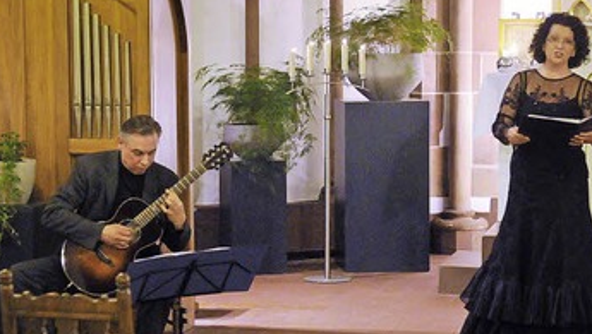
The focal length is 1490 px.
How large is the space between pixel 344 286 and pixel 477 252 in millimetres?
1306

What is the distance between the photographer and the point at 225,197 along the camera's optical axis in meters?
10.4

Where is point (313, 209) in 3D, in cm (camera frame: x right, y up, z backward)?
(13, -32, -1098)

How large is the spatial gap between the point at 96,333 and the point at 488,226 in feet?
25.3

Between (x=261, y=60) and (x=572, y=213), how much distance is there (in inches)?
177

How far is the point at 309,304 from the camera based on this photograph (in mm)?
8879

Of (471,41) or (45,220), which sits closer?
(45,220)

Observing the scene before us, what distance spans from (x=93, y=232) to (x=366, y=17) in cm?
435

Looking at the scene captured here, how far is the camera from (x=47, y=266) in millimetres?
6519

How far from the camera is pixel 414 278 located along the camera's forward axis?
9869mm

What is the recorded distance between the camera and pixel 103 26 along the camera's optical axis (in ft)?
23.1

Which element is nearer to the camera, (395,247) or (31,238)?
(31,238)

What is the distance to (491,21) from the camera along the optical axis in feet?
37.3

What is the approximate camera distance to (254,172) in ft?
33.1

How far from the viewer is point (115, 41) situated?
7022 millimetres

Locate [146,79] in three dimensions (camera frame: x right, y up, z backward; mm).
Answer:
(-701, 411, -6969)

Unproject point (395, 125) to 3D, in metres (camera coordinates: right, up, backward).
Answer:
(0.67, 0.28, -10.10)

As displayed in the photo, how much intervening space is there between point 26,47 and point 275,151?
3252mm

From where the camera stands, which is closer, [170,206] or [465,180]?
[170,206]

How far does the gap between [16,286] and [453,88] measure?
5487 mm

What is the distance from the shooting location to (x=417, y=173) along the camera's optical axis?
1017cm
